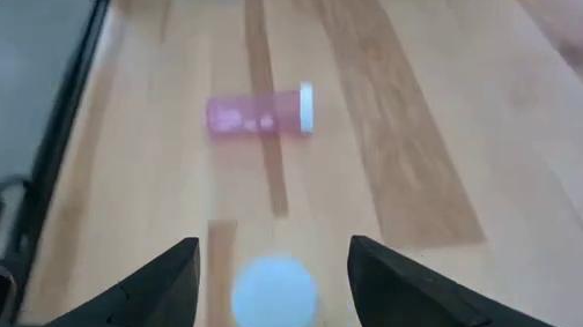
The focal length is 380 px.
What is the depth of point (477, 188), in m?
0.189
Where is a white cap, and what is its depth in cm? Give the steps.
Pixel: (273, 303)
Edge pixels: (231, 298), (317, 298)
Apparent size = 317 - 231 = 86 px
True size: about 2.6 cm
Depth = focal length * true size / apparent size = 380 * 2.6 / 86 = 11.5 cm
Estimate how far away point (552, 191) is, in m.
0.181
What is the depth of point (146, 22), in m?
0.326
